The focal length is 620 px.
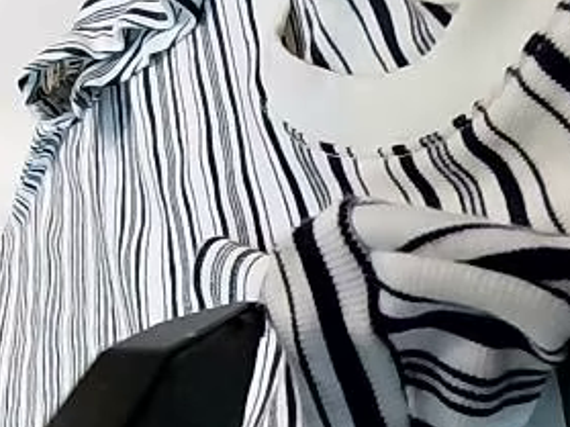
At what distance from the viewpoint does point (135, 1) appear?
0.928 feet

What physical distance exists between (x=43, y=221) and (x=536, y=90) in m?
0.34

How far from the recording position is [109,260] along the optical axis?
0.28 metres

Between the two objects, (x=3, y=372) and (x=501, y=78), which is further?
(x=3, y=372)

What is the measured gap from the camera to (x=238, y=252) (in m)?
0.18

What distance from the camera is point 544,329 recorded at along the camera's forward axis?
0.07 meters

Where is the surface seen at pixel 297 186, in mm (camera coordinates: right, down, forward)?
(3, -7, 165)

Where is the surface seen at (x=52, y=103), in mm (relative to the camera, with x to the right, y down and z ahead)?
(-116, -55, 366)

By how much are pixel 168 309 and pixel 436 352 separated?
15.0 centimetres

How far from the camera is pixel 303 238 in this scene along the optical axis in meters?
0.09

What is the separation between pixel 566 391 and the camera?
0.08 meters

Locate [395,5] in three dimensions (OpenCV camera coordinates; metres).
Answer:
(0.024, -0.045, 0.139)

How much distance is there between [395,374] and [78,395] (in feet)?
0.13

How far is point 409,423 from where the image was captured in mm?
86

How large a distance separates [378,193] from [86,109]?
0.24 metres

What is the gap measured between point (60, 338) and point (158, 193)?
0.11 m

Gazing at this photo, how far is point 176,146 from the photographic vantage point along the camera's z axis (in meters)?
0.24

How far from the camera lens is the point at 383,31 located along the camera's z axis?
0.464 feet

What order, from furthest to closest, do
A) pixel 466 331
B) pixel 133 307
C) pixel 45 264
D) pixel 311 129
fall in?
1. pixel 45 264
2. pixel 133 307
3. pixel 311 129
4. pixel 466 331

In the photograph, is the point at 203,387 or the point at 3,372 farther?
the point at 3,372

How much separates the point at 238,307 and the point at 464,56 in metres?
0.06

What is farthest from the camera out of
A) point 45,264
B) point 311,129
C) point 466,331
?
point 45,264

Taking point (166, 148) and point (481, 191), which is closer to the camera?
point (481, 191)
